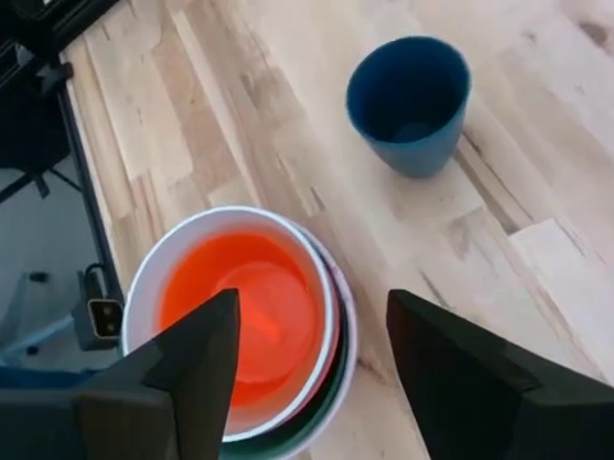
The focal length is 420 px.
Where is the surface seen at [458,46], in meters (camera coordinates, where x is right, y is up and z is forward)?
(0.134, 0.163, 0.380)

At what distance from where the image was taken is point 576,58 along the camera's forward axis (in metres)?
0.345

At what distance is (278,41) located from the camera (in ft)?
1.478

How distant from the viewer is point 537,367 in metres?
0.069

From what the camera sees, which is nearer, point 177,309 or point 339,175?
point 177,309

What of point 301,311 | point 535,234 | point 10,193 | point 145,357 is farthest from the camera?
point 10,193

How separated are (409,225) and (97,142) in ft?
1.327

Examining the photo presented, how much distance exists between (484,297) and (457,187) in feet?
0.299

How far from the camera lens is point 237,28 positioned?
47.4cm

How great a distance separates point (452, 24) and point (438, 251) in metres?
0.208

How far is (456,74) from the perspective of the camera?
0.930 feet

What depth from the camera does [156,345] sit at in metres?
0.069

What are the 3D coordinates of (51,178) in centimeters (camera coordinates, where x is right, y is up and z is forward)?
(-126.0, 25.6, 194.6)

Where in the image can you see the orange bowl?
[246, 313]

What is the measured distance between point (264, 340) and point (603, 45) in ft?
1.141

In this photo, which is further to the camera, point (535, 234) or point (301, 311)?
point (535, 234)

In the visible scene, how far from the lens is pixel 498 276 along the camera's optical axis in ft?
1.079

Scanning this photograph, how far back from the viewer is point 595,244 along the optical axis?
31.3 cm
